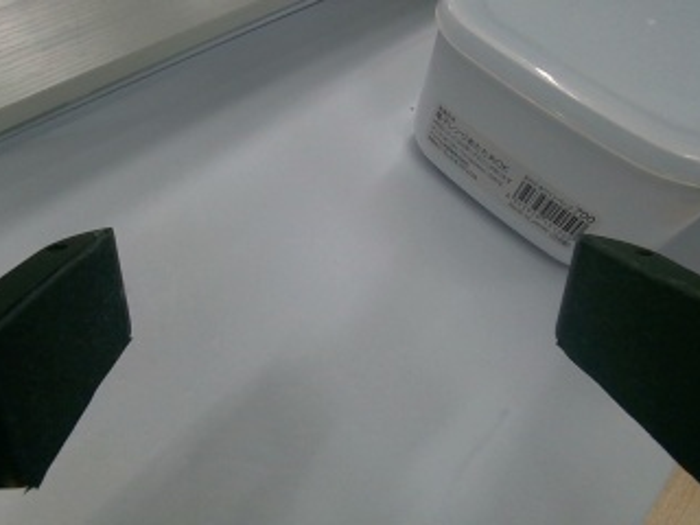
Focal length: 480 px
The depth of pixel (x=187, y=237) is 6.7 inches.
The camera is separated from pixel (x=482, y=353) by 6.4 inches.
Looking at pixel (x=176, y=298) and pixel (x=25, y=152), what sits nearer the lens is pixel (x=176, y=298).
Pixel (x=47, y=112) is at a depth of 7.3 inches.
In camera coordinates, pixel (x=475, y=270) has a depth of 7.1 inches.
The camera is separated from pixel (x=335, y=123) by 8.4 inches.
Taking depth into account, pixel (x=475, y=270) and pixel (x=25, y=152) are 7.2 inches apart.
